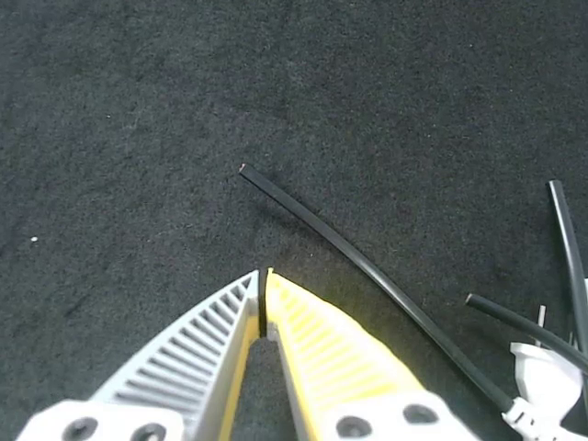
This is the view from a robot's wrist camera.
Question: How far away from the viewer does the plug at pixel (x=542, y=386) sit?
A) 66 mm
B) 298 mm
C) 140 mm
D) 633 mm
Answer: C)

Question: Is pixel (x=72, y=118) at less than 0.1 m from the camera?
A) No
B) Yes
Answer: A)

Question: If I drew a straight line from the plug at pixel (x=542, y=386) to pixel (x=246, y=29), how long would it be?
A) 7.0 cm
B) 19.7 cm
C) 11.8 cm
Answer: B)

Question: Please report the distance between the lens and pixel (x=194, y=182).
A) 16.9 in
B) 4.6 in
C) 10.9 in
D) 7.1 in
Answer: D)

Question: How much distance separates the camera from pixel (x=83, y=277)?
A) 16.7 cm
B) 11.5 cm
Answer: A)

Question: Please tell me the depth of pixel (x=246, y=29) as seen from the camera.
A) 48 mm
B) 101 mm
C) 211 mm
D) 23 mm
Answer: C)

